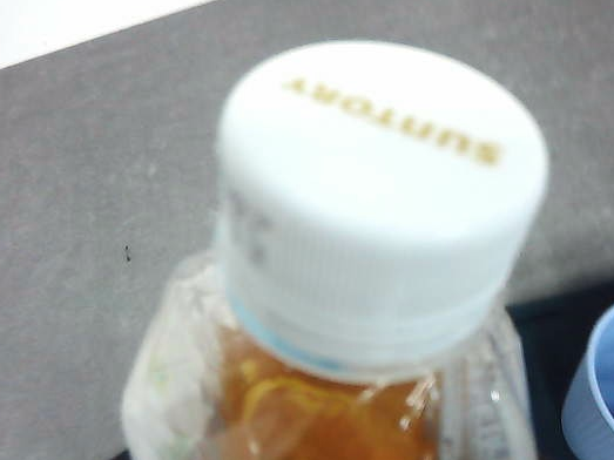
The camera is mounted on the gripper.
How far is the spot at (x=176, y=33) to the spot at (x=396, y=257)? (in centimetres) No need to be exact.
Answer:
approx. 47 cm
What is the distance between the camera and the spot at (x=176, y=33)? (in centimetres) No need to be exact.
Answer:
approx. 58 cm
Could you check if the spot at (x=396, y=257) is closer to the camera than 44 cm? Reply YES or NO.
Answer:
YES
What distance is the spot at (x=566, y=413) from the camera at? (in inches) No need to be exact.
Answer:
approx. 12 in
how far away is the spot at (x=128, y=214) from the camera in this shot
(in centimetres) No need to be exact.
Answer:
approx. 47 cm
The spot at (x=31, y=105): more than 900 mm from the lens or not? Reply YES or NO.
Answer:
NO
